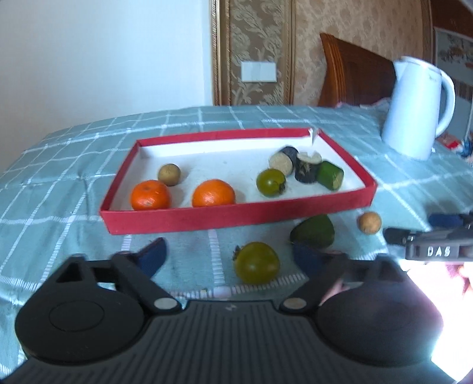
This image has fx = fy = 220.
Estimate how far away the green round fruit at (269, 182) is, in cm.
24.8
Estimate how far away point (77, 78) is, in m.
0.637
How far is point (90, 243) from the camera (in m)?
0.192
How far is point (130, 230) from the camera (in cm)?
20.3
